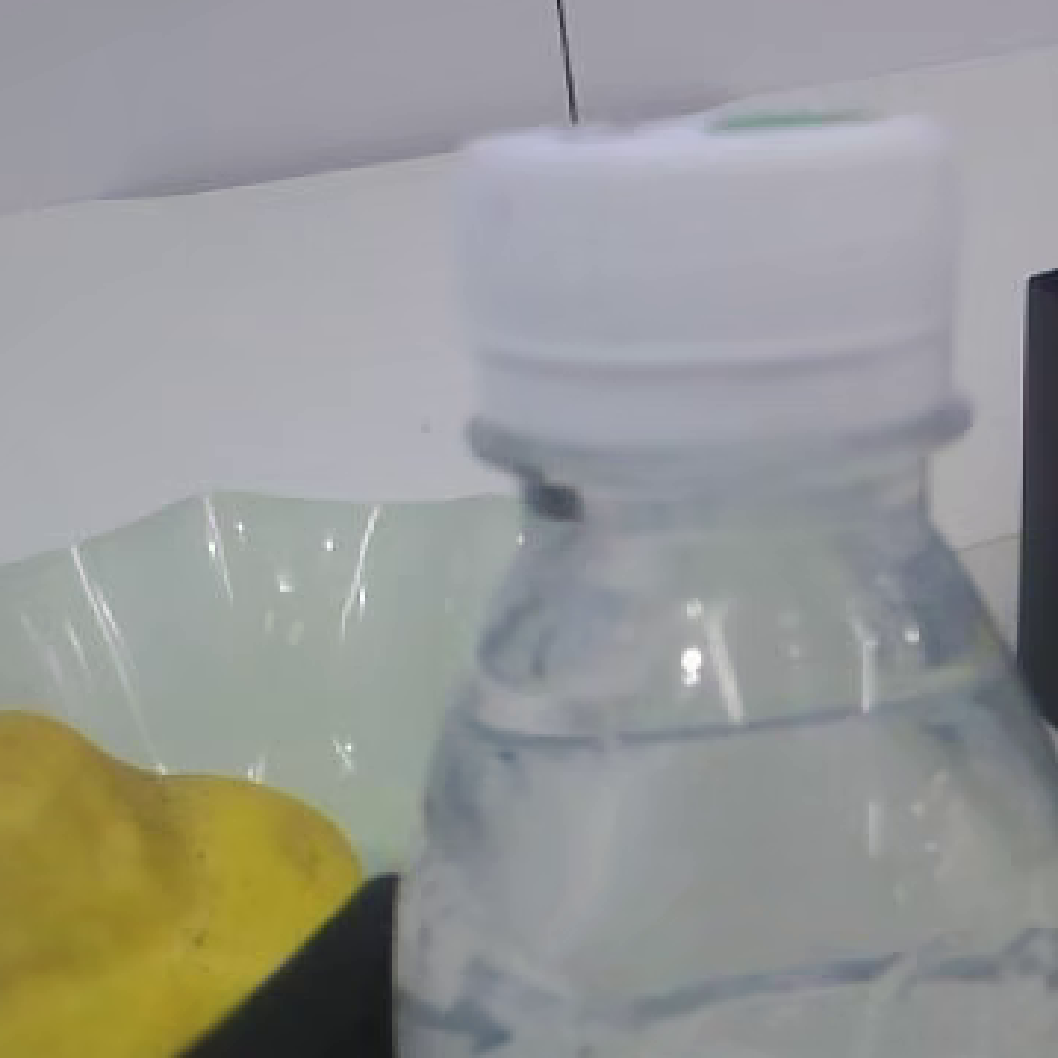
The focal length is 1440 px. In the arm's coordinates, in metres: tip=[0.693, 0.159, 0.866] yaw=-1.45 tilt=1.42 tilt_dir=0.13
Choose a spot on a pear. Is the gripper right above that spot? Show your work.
Pear: pixel (51, 926)
Where the gripper would land: below the picture
Gap right in the picture ≈ -0.098 m
Gap up in the picture ≈ 0.062 m
Picture right, in the arm's axes = (cos(yaw), sin(yaw)) = (cos(-1.45), sin(-1.45)) = (0.121, -0.993)
Picture up, in the arm's axes = (-sin(yaw), cos(yaw)) = (0.993, 0.121)
Move = gap right × picture right + gap up × picture up = -0.098 × (0.121, -0.993) + 0.062 × (0.993, 0.121) = (0.050, 0.105) m
New position = tip + move = (0.693, 0.159) + (0.050, 0.105) = (0.743, 0.264) m
Length of the move = √(0.050² + 0.105²) = 0.116 m
Lined up (within 0.02 m)? 0.116 ≥ 0.02, so no
